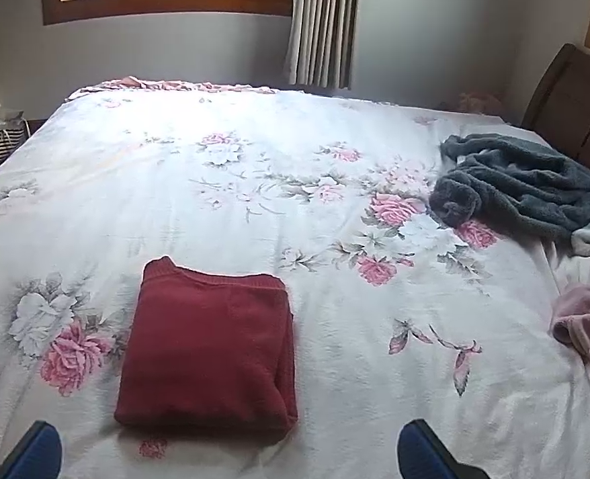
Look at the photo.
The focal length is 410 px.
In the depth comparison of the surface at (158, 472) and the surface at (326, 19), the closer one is the surface at (158, 472).
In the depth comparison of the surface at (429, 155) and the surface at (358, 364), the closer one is the surface at (358, 364).
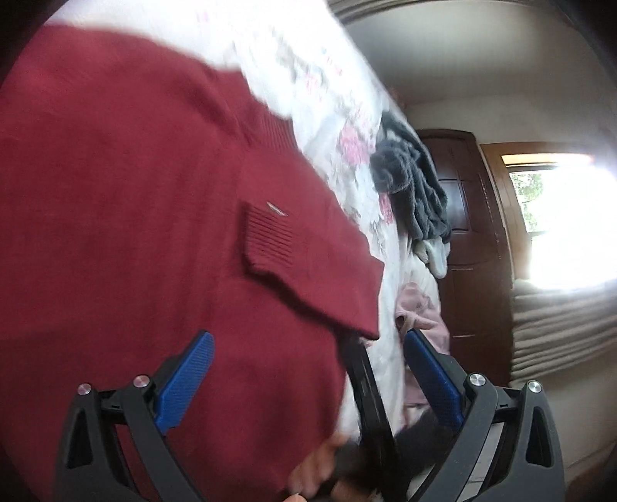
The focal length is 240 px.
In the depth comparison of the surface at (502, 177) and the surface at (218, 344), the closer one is the surface at (218, 344).
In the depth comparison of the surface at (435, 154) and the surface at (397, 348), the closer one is the surface at (397, 348).
